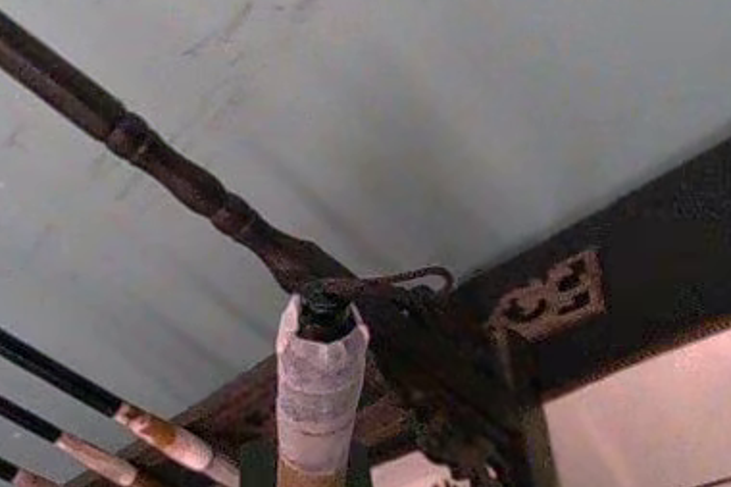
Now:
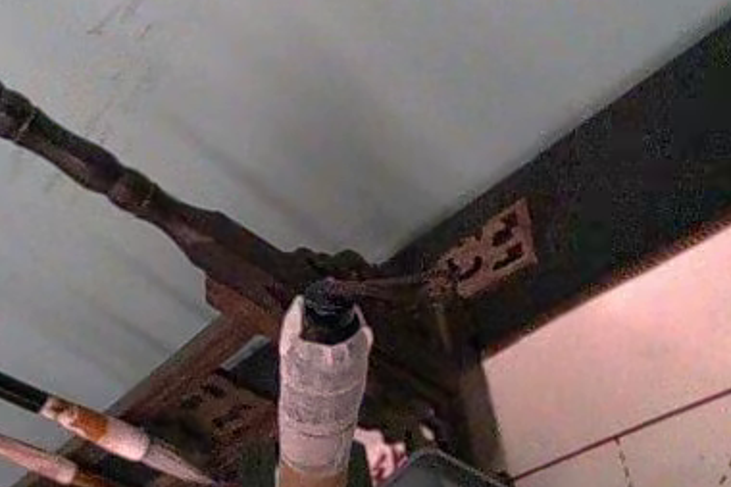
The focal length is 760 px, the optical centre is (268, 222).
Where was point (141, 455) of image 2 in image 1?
[204, 466]
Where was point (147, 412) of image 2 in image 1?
[213, 426]
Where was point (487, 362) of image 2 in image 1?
[548, 406]
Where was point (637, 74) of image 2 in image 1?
[717, 133]
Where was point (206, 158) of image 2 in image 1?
[281, 181]
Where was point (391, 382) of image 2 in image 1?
[455, 416]
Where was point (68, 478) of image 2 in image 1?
[128, 481]
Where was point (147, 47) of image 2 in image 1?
[237, 70]
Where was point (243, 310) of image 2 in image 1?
hidden
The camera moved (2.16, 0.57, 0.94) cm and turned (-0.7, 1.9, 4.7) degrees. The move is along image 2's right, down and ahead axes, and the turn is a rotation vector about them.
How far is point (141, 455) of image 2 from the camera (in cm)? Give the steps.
Same point in image 1: (204, 466)
Lens distortion: small
With the camera's turn undone = (204, 466) rotated by (0.7, -1.9, -4.7) degrees = (199, 462)
Disparity in x = 199 - 141 = 58 px
Pixels from centre = 199 - 268 = -69 px
Depth = (focal length * move right - pixels from centre * move ahead) / disparity = (760 * 2.16 - (-69) * 0.94) / 58 = (1641.6 - (-64.86)) / 58 = 1706.46 / 58 = 29.4 cm
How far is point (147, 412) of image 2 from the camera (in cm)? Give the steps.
Same point in image 1: (213, 426)
Lens distortion: small
With the camera's turn undone = (213, 426) rotated by (0.7, -1.9, -4.7) degrees = (204, 421)
Disparity in x = 204 - 147 = 57 px
Pixels from centre = 204 - 268 = -64 px
Depth = (focal length * move right - pixels from centre * move ahead) / disparity = (760 * 2.16 - (-64) * 0.94) / 57 = (1641.6 - (-60.16)) / 57 = 1701.76 / 57 = 29.9 cm
